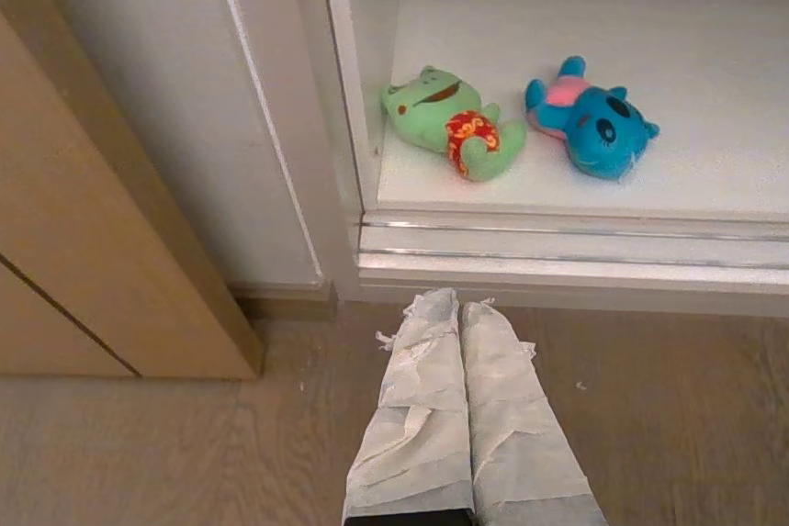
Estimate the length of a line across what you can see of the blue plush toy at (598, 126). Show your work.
Physical size ≈ 14.8 cm
Edge pixels: (554, 83), (635, 161)
Apparent size = √((635 - 554)² + (161 - 83)²) = 112 px
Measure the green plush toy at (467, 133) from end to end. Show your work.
Physical size ≈ 17.9 cm
Edge pixels: (397, 85), (511, 163)
Apparent size = √((511 - 397)² + (163 - 85)²) = 138 px
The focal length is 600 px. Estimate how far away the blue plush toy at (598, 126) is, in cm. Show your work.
Distance = focal length × physical size / apparent size = 600 × 14.8 / 112 = 79.3 cm
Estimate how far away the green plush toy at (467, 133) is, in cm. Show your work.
Distance = focal length × physical size / apparent size = 600 × 17.9 / 138 = 77.8 cm
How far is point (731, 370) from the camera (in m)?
0.754
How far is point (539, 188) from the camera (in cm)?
79.2
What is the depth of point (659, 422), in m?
0.731
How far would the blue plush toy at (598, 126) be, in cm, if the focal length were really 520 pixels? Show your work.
Distance = focal length × physical size / apparent size = 520 × 14.8 / 112 = 68.7 cm
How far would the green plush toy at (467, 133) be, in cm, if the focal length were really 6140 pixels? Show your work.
Distance = focal length × physical size / apparent size = 6140 × 17.9 / 138 = 796.4 cm
